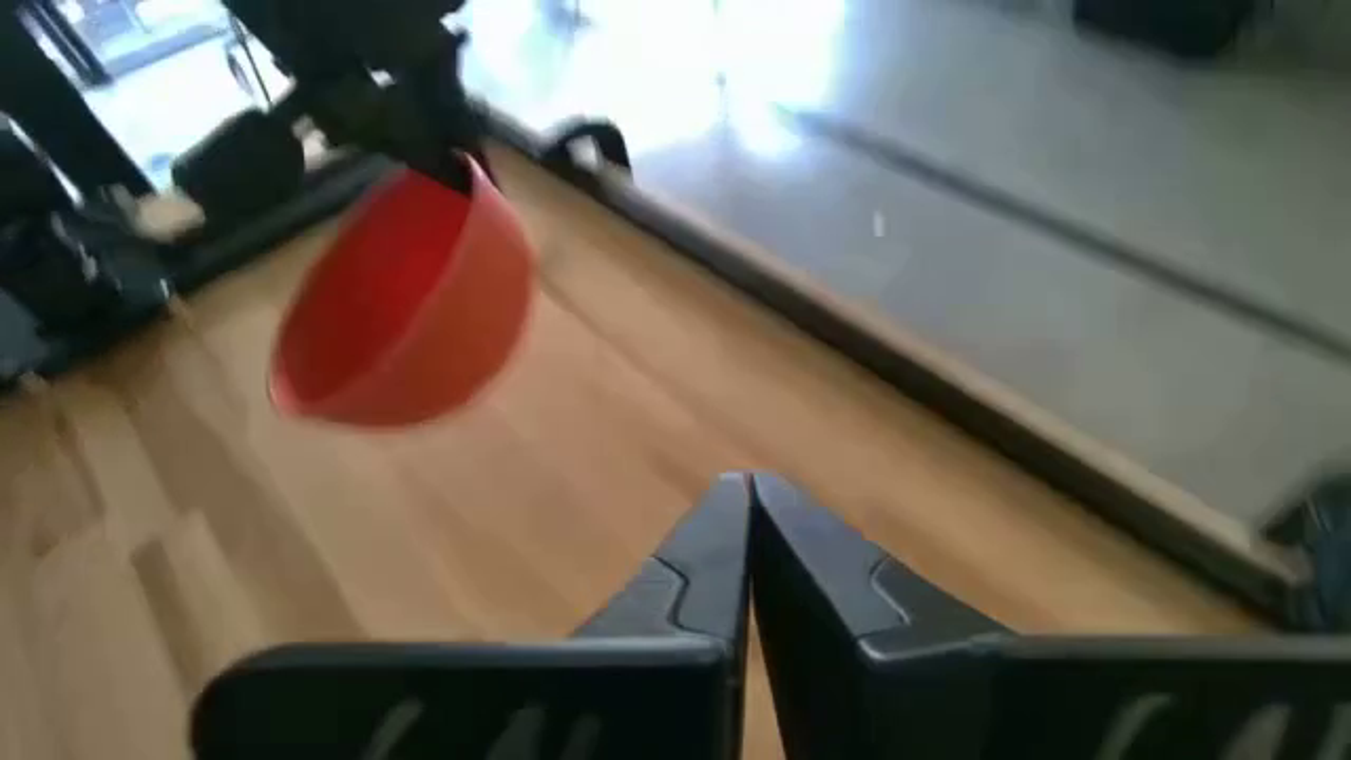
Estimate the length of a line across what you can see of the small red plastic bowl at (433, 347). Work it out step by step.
Actual span ≈ 12.2 cm
Edges: (330, 419), (500, 195)
Span in pixels = √((500 − 330)² + (419 − 195)²) = 281 px
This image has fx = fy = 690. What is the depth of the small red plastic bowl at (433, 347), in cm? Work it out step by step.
Distance from the camera = focal length × actual span ÷ span in pixels = 690 × 12.2 ÷ 281 = 30.0 cm
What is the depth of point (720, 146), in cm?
221.0
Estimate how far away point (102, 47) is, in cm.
259.4
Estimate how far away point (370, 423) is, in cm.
30.2
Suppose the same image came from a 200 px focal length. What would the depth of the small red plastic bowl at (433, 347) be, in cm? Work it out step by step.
Distance from the camera = focal length × actual span ÷ span in pixels = 200 × 12.2 ÷ 281 = 8.7 cm
